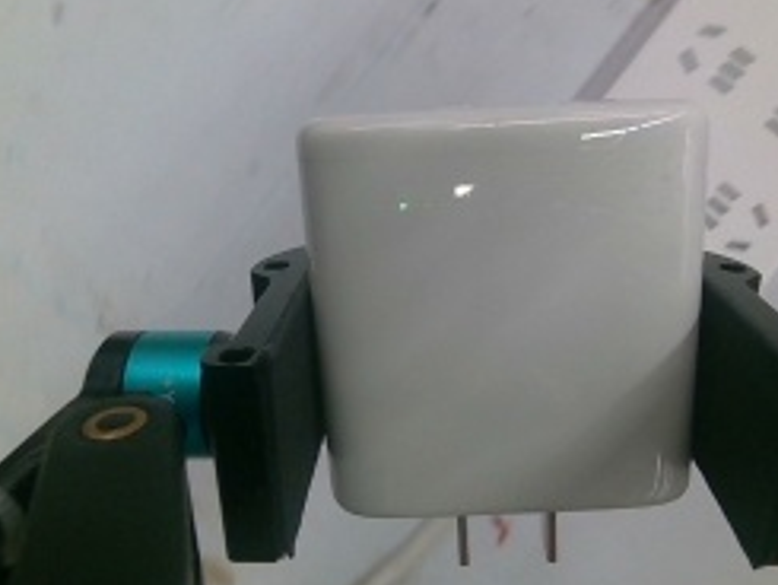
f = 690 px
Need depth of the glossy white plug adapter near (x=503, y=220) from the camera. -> 8.4 cm
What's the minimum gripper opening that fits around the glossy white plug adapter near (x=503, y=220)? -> 4.8 cm
